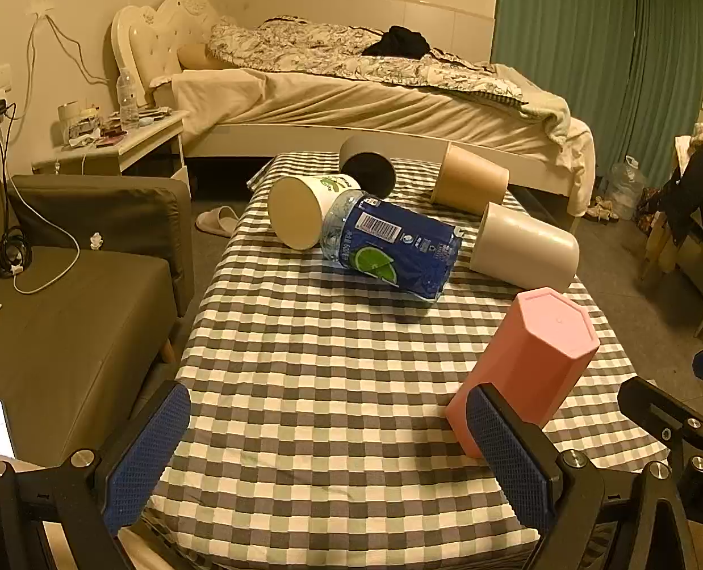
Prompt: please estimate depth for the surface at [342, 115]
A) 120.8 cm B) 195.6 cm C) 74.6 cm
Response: A

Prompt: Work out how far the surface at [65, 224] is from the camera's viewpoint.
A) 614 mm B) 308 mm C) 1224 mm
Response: A

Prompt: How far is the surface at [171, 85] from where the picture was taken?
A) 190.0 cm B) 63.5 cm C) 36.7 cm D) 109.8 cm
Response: D

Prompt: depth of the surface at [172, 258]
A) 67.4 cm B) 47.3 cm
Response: A

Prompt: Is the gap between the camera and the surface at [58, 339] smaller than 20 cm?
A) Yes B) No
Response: B

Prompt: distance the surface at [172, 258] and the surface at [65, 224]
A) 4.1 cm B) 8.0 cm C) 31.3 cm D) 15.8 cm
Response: C

